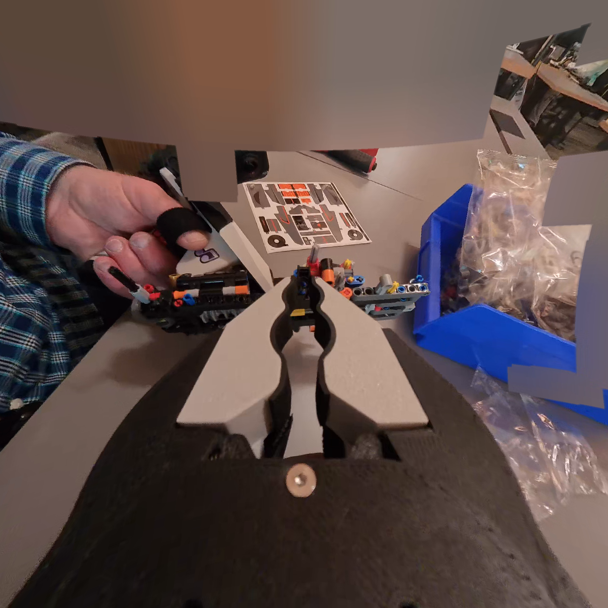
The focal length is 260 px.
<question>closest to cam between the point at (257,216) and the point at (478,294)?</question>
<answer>point at (478,294)</answer>
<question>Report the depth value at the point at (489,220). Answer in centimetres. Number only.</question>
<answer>27.1</answer>
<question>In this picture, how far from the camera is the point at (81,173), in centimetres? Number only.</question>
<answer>20.2</answer>
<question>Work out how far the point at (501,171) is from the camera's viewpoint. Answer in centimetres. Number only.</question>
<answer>26.9</answer>
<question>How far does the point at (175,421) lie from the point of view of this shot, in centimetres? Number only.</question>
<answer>6.4</answer>
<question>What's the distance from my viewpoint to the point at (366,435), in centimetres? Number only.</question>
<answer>6.1</answer>
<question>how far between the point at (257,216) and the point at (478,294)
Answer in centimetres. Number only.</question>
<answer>28.8</answer>
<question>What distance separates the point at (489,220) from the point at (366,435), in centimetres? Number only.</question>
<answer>30.3</answer>
